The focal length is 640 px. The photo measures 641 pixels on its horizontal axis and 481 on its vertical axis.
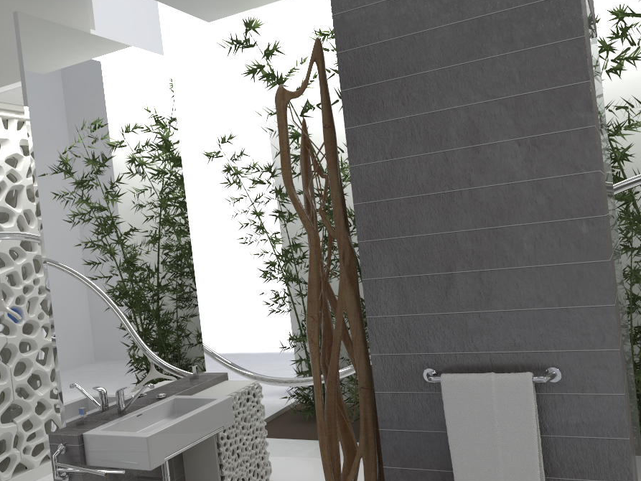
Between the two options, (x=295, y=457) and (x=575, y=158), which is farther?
(x=295, y=457)

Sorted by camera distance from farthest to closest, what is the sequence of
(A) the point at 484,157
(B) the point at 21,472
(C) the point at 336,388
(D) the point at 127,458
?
(B) the point at 21,472
(D) the point at 127,458
(C) the point at 336,388
(A) the point at 484,157

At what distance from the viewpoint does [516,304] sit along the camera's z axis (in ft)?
6.60

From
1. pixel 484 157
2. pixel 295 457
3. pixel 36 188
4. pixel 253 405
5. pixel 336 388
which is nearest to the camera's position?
pixel 484 157

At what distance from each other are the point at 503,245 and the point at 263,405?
2.25 metres

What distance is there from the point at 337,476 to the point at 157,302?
1656 mm

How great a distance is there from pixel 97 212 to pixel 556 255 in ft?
7.69

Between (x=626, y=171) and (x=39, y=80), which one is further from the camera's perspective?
(x=626, y=171)

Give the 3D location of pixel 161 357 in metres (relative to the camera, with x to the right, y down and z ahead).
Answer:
(-0.91, 0.67, 3.65)

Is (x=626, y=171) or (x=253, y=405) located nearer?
(x=253, y=405)

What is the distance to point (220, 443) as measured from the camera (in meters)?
3.43

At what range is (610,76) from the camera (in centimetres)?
557

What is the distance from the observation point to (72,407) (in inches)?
120

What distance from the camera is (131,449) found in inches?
110

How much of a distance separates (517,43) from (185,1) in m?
4.40

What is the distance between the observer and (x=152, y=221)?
3.69 m

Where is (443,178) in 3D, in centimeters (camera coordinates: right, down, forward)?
(40, -20, 209)

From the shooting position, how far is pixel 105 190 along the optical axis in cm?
339

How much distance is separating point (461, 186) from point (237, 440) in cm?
218

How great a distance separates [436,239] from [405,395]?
0.55 metres

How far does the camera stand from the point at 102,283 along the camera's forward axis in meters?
3.30

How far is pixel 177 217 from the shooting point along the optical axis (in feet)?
12.8

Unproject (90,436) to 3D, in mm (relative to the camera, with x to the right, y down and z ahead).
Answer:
(-1053, 897, 2913)
